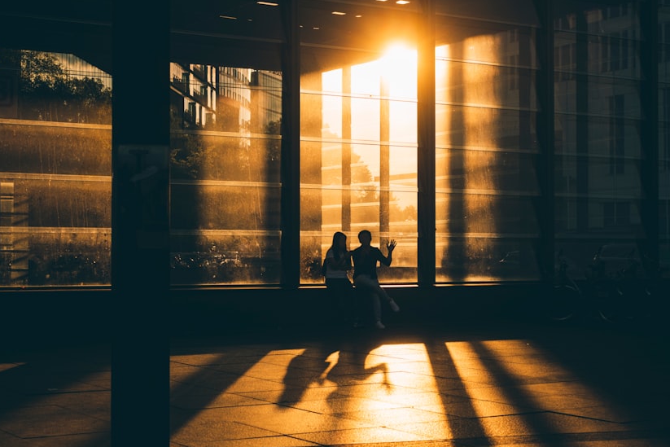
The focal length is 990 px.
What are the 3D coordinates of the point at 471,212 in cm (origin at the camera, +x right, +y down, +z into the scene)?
(255, -21, 1838)

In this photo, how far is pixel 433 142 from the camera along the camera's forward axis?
17.9 metres

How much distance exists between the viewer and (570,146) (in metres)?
19.3

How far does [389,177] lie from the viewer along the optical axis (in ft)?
57.9

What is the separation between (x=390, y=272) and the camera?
17.5 metres

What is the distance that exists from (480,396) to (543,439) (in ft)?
6.70

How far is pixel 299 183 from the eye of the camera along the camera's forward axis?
55.3 ft

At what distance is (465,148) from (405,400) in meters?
10.3

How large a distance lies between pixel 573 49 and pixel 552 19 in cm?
92

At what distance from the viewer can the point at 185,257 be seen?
632 inches

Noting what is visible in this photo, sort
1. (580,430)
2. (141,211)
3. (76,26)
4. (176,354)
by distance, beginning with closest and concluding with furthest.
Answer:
(141,211), (580,430), (176,354), (76,26)

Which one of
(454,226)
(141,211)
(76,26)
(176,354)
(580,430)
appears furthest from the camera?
(454,226)

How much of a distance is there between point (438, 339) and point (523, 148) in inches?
230

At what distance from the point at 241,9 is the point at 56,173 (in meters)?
4.08

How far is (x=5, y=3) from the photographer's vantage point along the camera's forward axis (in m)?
15.1

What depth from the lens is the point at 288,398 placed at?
8.86 m

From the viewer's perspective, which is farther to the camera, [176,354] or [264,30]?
[264,30]

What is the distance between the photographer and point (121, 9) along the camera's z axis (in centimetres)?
618

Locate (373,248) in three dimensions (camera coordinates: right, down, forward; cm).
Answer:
(64, 42, 1650)

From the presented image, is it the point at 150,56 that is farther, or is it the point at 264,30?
the point at 264,30

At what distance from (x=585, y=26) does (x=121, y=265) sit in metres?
15.6

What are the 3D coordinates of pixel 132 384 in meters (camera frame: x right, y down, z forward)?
(-1.25, 1.00, 6.14)
